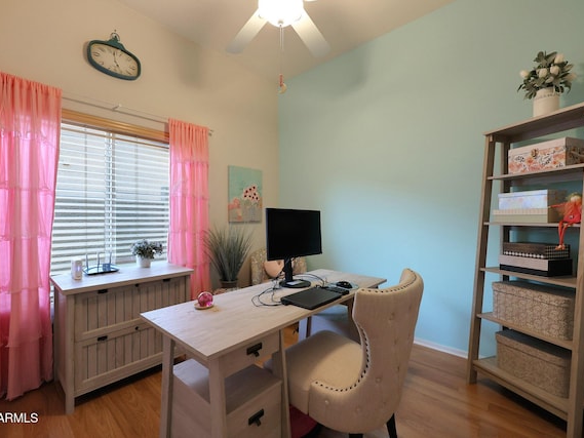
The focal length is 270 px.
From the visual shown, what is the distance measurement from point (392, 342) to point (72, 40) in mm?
2853

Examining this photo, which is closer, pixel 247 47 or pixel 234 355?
pixel 234 355

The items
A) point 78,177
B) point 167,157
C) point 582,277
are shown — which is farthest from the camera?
point 167,157

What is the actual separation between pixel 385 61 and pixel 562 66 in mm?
1401

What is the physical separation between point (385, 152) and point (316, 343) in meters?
1.90

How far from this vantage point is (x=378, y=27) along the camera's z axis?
8.18 ft

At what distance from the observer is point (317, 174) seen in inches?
124

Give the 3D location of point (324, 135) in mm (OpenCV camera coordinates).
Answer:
(378, -956, 3077)

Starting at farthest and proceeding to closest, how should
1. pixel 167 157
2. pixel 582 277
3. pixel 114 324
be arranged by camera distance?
pixel 167 157, pixel 114 324, pixel 582 277

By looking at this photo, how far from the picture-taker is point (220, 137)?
115 inches

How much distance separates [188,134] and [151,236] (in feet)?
3.36

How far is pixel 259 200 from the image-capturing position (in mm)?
3329

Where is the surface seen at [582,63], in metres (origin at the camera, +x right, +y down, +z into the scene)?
(1.88, -1.01, 1.73)

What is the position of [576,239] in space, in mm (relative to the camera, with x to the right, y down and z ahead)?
(1820, 130, 1712)

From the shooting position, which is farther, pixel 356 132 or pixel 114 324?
pixel 356 132

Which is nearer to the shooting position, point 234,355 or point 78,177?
point 234,355

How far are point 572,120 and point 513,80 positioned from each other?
53 cm

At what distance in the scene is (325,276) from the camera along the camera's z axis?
6.70 feet

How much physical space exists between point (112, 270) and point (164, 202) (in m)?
0.81

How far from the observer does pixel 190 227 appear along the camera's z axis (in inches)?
99.1

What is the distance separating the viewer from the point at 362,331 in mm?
1023

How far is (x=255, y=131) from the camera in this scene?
10.8 ft

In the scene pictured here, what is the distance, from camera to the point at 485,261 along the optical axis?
75.5 inches
